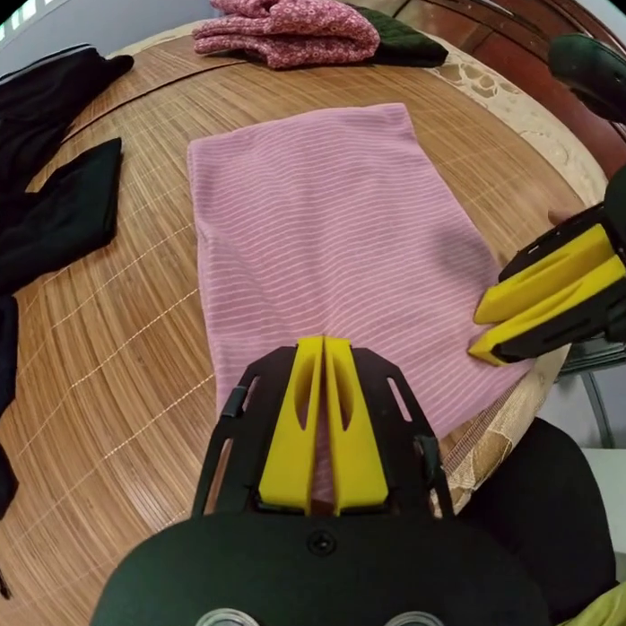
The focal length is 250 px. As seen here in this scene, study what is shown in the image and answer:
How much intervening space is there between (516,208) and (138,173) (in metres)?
0.647

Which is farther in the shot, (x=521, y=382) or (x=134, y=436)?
(x=521, y=382)

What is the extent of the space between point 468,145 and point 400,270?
468 mm

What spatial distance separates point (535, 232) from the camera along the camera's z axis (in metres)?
0.352

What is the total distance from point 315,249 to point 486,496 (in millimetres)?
385

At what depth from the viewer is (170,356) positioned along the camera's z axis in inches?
8.83

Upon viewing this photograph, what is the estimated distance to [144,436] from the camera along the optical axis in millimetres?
193

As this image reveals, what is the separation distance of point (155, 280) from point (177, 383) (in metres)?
0.118

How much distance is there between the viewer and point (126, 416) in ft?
0.647

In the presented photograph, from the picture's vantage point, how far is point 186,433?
7.86 inches

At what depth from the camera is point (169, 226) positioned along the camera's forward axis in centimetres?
27.7

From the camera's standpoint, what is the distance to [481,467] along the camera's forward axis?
213mm

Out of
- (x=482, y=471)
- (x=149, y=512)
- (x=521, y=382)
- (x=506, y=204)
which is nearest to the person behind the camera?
(x=149, y=512)

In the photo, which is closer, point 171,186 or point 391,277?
point 391,277

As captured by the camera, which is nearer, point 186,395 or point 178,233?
point 186,395

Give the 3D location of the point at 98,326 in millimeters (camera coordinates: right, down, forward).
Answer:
(-242, 7, 226)

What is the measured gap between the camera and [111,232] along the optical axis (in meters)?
0.261

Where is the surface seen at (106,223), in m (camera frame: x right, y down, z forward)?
(-0.264, -0.124, 0.255)

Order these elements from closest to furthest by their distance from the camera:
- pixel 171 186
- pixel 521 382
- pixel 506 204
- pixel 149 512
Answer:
pixel 149 512
pixel 521 382
pixel 171 186
pixel 506 204

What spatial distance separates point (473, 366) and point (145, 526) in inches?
14.49

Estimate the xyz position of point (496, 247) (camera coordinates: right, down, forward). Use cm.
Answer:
(27.2, -10.7, 31.7)

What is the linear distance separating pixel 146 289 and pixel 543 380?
516 mm

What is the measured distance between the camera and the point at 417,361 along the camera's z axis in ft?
0.695
